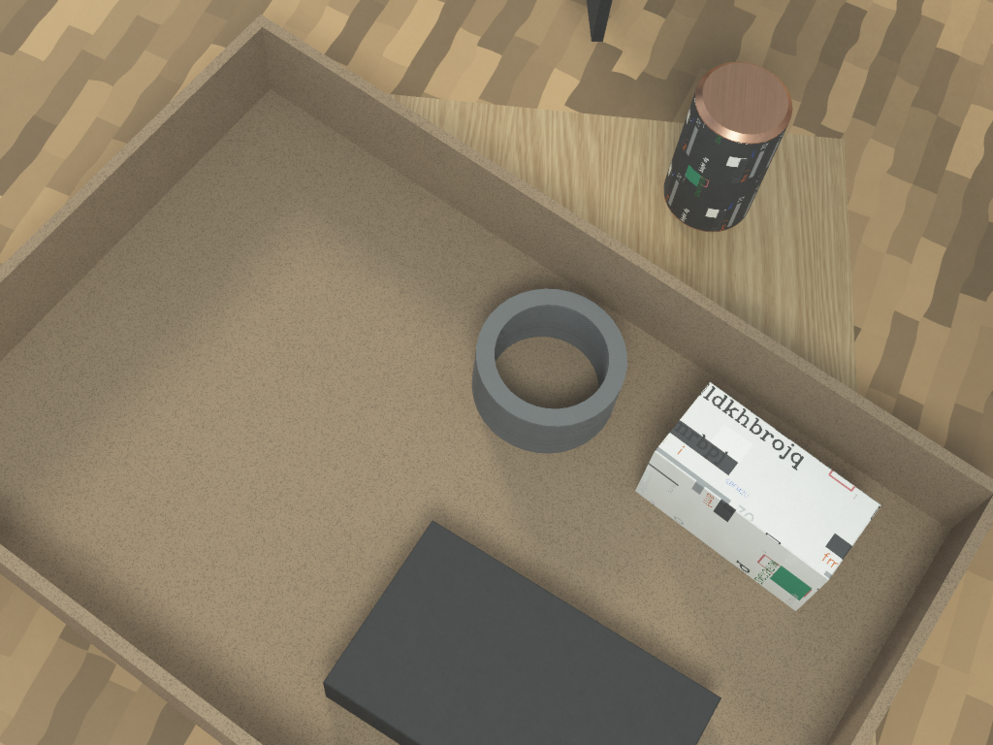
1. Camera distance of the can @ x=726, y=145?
893 millimetres.
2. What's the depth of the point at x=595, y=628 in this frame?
815 millimetres.
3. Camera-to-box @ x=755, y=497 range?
826 millimetres.
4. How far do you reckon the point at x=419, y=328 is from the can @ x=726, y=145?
243 millimetres.
